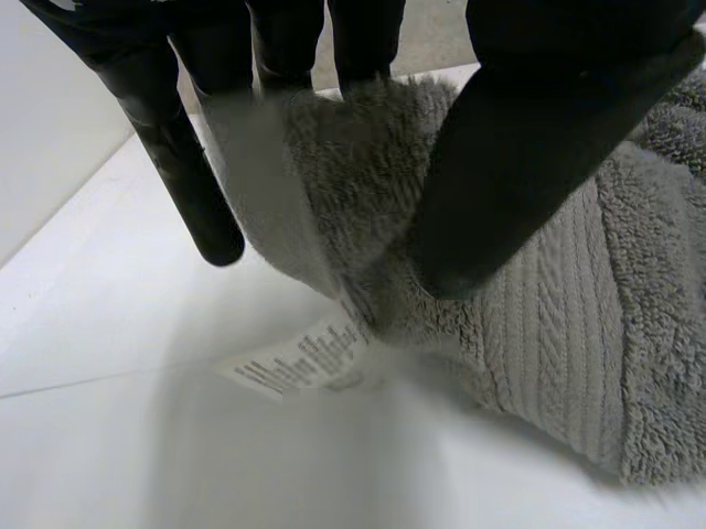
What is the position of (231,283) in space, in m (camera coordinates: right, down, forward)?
(-0.112, 0.014, 0.393)

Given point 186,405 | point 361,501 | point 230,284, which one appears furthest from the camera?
point 230,284

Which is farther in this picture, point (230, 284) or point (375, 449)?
point (230, 284)

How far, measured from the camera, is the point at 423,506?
22.2 cm

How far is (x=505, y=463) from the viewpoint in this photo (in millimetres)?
228

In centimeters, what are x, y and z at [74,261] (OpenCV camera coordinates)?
(-30.3, -0.7, 46.6)

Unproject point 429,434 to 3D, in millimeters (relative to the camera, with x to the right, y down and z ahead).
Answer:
(43, 96, 248)

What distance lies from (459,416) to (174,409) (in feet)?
0.632

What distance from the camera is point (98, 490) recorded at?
0.264 meters

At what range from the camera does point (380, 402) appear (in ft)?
0.882

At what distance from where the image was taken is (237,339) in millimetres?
342

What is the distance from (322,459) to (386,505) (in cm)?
4.6

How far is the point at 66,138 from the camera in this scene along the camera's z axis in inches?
23.93

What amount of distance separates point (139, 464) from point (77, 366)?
12.5 centimetres

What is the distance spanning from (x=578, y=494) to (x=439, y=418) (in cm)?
7.7

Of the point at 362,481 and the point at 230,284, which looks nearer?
the point at 362,481

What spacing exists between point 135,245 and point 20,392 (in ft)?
0.594

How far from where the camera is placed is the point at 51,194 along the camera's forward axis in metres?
0.581

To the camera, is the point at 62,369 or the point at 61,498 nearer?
the point at 61,498

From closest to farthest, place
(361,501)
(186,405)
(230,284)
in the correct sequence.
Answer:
(361,501), (186,405), (230,284)

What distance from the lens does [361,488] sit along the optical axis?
235 millimetres

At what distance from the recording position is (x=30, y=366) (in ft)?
1.175
